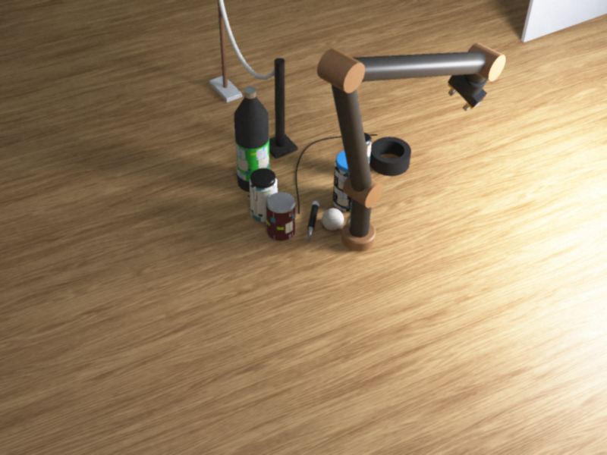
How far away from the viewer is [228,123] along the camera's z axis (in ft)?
8.33

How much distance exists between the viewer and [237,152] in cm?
226.3

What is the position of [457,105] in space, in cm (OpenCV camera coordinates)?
(46.8, -36.9, 261.2)

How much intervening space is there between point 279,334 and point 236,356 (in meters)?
0.12

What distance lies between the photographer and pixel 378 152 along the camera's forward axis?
2433 millimetres

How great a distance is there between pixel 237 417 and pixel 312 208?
0.64m

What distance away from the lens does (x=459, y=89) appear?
2132mm

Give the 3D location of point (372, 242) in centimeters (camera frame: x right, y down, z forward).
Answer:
(17.4, 3.8, 218.4)

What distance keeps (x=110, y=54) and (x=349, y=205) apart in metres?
1.03

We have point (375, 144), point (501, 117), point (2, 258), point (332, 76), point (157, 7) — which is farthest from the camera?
point (157, 7)

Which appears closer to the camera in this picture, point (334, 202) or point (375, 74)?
point (375, 74)

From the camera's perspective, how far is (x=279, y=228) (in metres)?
2.17

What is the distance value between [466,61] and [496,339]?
2.108ft

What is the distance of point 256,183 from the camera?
216.2cm

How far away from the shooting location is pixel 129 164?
240.5 centimetres

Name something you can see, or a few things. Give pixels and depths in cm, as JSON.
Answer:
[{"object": "bottle", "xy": [250, 137], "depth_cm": 219.5}, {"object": "marker", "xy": [312, 218], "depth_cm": 224.5}]

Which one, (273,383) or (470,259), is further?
(470,259)

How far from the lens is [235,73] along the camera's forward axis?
2710 mm
